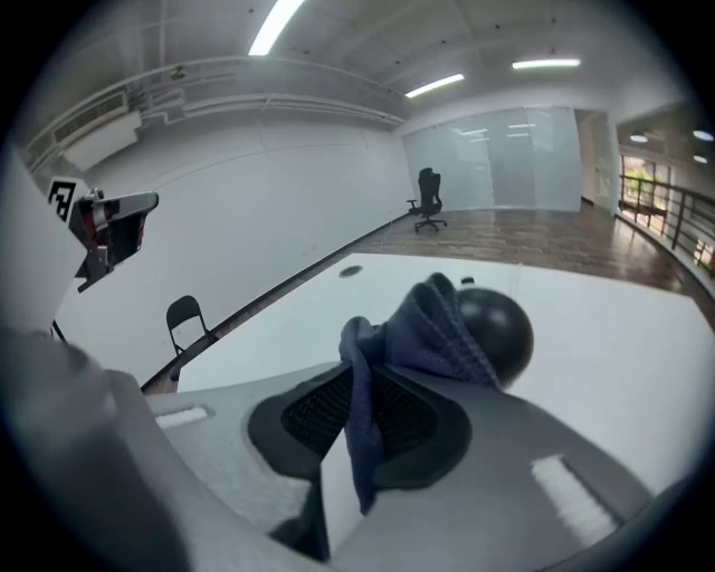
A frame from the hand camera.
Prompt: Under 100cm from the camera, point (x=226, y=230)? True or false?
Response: False.

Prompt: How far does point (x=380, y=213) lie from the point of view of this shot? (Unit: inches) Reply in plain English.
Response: The camera is separated from point (x=380, y=213) by 142.7in.

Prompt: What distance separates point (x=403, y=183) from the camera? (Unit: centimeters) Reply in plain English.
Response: From the lens, point (x=403, y=183) is about 391.9cm away.

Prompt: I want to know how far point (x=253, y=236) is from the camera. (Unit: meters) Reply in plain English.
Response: Point (x=253, y=236) is at a depth of 2.001m.

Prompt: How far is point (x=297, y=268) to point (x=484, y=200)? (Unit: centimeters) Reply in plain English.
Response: The distance of point (x=297, y=268) from point (x=484, y=200) is about 406.4cm.

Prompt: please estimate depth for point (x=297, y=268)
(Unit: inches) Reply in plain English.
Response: In camera coordinates, point (x=297, y=268) has a depth of 101.4in.

